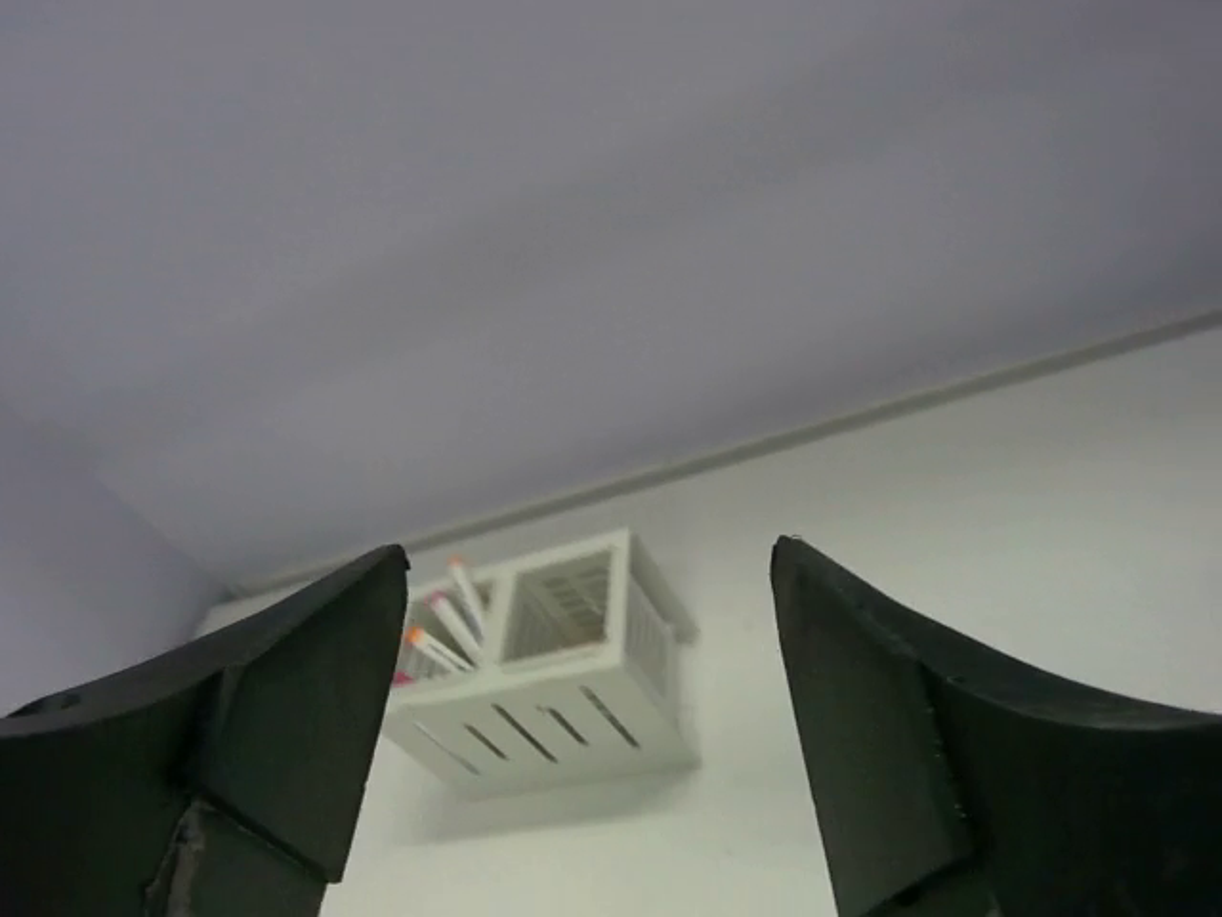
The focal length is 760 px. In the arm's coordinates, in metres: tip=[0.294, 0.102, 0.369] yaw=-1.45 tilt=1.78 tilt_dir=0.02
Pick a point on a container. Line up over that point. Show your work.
Container: at (573, 717)
Where the gripper would land: below the image
Gap right in the image ≈ -0.151 m
Gap up in the image ≈ 0.172 m
Image right, in the arm's axes = (cos(yaw), sin(yaw)) = (cos(-1.45), sin(-1.45)) = (0.121, -0.993)
Image up, in the arm's axes = (-sin(yaw), cos(yaw)) = (0.993, 0.121)
Move = gap right * image right + gap up * image up = -0.151 * (0.121, -0.993) + 0.172 * (0.993, 0.121) = (0.153, 0.171) m
Target = tip + move = (0.294, 0.102) + (0.153, 0.171) = (0.447, 0.273) m
Length of the move = sqrt(0.153^2 + 0.171^2) = 0.229 m
Already lined up (within 0.02 m)? 0.229 >= 0.02, so no
